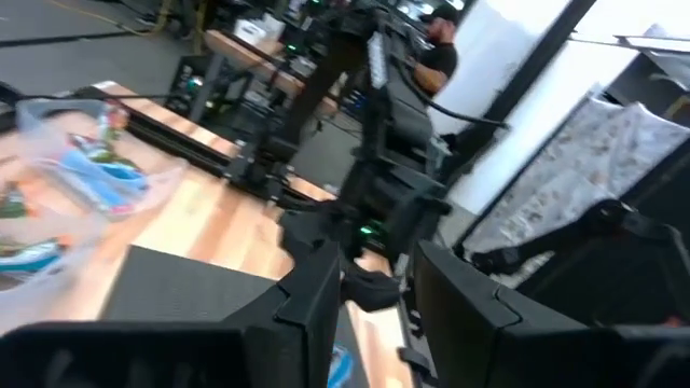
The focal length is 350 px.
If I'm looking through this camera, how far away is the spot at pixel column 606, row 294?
Roughly 6.2 ft.
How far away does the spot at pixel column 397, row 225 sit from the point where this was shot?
Roughly 1.1 ft.
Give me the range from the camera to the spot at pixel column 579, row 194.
Roughly 7.7 ft.
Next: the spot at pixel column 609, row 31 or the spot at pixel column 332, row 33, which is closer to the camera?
The spot at pixel column 332, row 33.
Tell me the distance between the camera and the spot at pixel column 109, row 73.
Roughly 8.3 ft.
